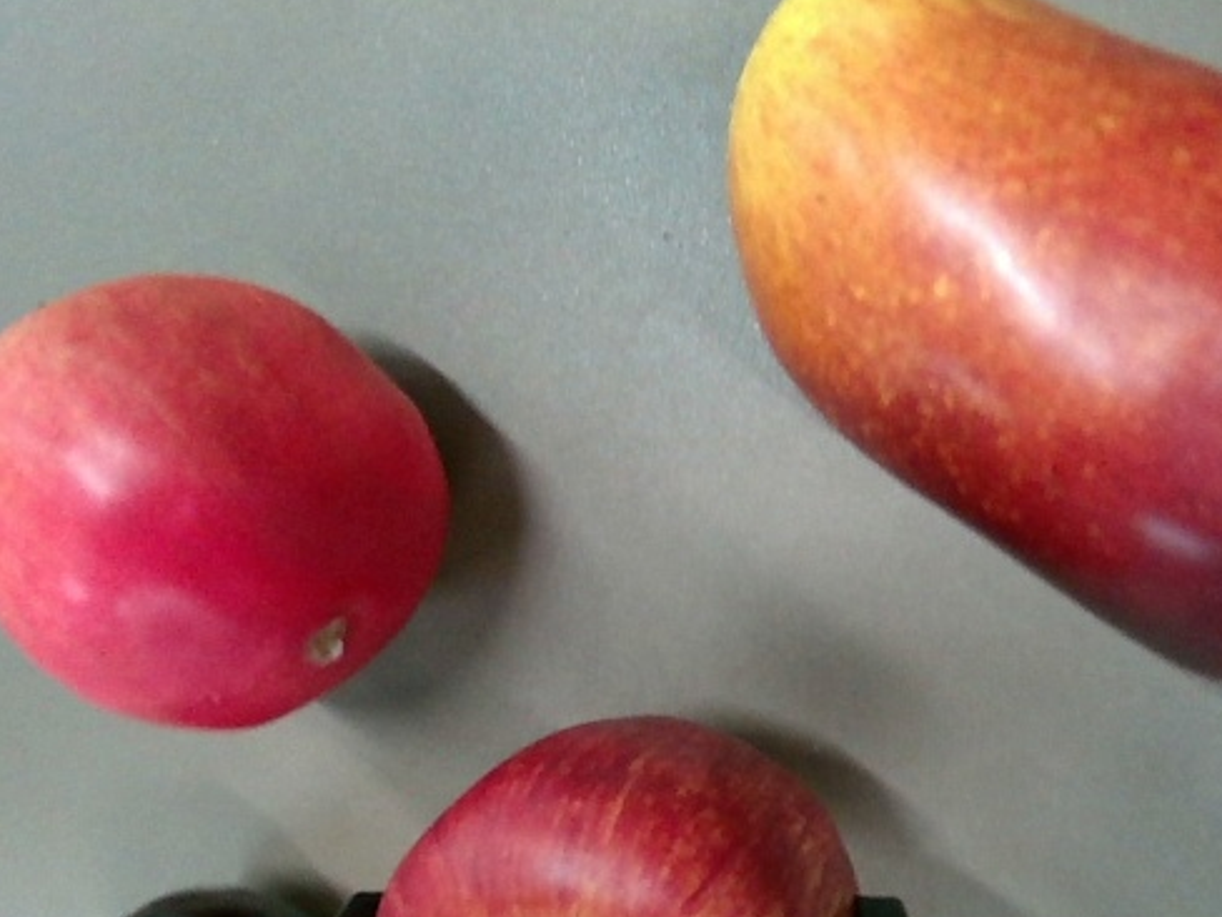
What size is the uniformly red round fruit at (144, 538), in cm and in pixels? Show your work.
Physical span ≈ 7.1 cm
Edge pixels: (28, 655), (343, 339)
Apparent span = √((343 − 28)² + (655 − 339)²) = 446 px
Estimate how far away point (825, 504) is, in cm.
17.7
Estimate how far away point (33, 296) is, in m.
0.23
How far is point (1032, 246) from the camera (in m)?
0.11
